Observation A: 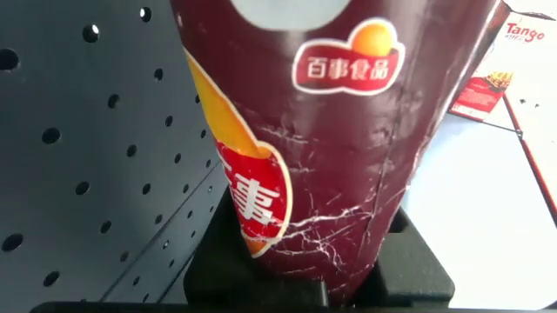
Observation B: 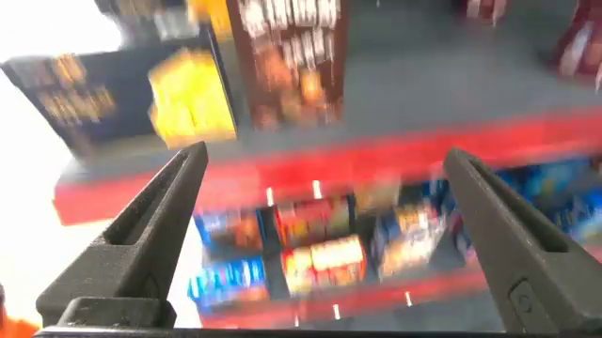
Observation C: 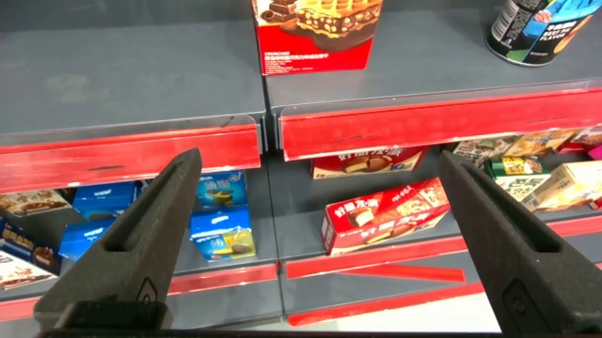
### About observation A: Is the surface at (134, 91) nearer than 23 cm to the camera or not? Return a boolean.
true

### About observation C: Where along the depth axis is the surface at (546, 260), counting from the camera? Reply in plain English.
Measured from the camera, the surface at (546, 260) is 7.3 cm away.

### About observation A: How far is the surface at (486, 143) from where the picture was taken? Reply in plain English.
The estimated depth of the surface at (486, 143) from the camera is 37.3 cm.

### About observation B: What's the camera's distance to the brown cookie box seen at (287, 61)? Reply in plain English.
In camera coordinates, the brown cookie box seen at (287, 61) has a depth of 24.2 cm.

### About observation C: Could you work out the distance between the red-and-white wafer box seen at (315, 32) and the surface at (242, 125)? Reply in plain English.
Going straight from the red-and-white wafer box seen at (315, 32) to the surface at (242, 125) covers 9.4 cm.

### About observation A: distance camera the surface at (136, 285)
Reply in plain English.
Seen from the camera, the surface at (136, 285) lies at a depth of 15.6 cm.

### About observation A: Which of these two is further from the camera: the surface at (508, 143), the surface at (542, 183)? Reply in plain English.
Of the surface at (508, 143) and the surface at (542, 183), the one farther from the camera is the surface at (508, 143).

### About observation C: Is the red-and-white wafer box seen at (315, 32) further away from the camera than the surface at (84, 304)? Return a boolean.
true

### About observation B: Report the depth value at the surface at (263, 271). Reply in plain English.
The distance from the camera to the surface at (263, 271) is 50.3 cm.

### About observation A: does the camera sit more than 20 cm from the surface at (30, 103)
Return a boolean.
false

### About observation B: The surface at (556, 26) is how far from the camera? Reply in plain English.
Measured from the camera, the surface at (556, 26) is 41.5 cm away.

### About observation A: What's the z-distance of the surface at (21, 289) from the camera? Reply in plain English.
The scene depth at the surface at (21, 289) is 9.5 cm.

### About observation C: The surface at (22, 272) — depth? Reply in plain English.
From the lens, the surface at (22, 272) is about 50.4 cm away.

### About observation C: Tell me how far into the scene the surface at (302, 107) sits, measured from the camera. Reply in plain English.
The camera's distance to the surface at (302, 107) comes out to 25.2 cm.

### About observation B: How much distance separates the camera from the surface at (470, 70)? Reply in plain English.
The estimated depth of the surface at (470, 70) from the camera is 35.2 cm.

